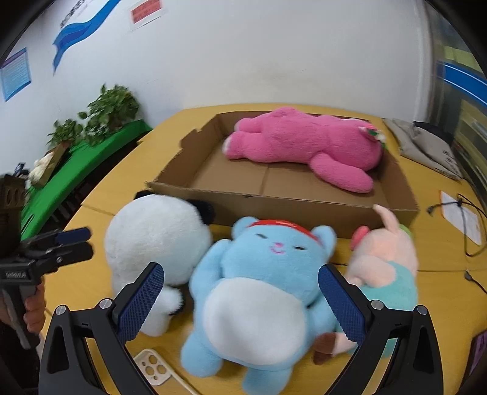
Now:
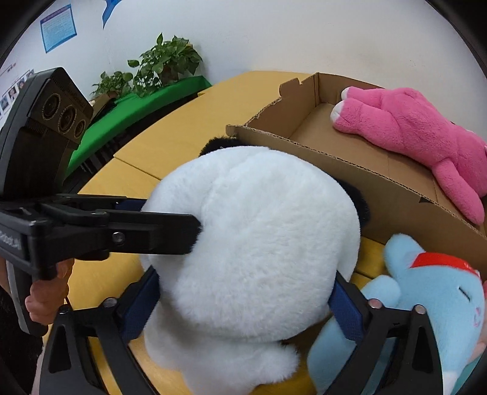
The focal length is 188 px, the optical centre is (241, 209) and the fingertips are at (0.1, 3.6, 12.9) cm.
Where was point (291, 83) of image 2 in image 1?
[189, 136]
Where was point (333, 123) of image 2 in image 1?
[224, 155]
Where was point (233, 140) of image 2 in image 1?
[150, 190]
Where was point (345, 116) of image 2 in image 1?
[232, 148]
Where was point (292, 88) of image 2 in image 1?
[191, 138]
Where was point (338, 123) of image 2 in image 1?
[227, 154]
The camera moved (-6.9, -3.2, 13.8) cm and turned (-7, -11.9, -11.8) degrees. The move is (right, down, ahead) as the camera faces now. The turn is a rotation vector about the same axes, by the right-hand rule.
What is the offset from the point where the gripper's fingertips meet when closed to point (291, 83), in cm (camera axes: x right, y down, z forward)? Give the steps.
In image 1: (189, 136)
Lens distortion: too large to triangulate
Depth by eye ≈ 22.4 cm
Right of the camera ≈ 7.3 cm
Down from the camera ≈ -18.6 cm
Offset = (right, down, depth) − fingertips = (7.3, -18.6, 22.4) − (0.1, 3.6, 12.9) = (7.2, -22.2, 9.5) cm
Is that point where the fingertips would close? no
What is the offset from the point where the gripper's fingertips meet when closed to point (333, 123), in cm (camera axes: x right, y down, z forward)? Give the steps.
In image 1: (224, 155)
Lens distortion: too large to triangulate
Depth by eye ≈ 25.5 cm
Right of the camera ≈ 14.8 cm
Down from the camera ≈ -14.1 cm
Offset = (right, down, depth) − fingertips = (14.8, -14.1, 25.5) − (0.1, 3.6, 12.9) = (14.7, -17.7, 12.6) cm
Is that point where the fingertips would close? no
